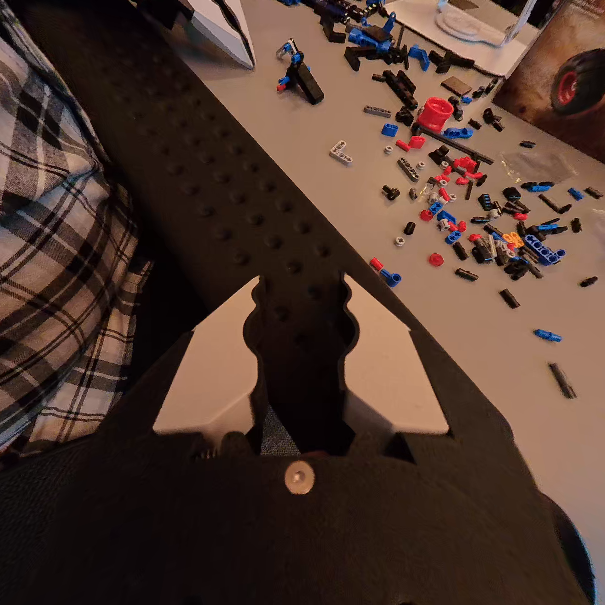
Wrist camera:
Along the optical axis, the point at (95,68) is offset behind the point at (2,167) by 87 mm.
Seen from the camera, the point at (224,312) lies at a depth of 101 mm.
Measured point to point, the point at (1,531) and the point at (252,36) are 513 mm apart.
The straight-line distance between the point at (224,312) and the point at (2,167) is 131 mm.
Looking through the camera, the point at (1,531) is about 163 mm away.
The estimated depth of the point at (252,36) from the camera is 311 mm.
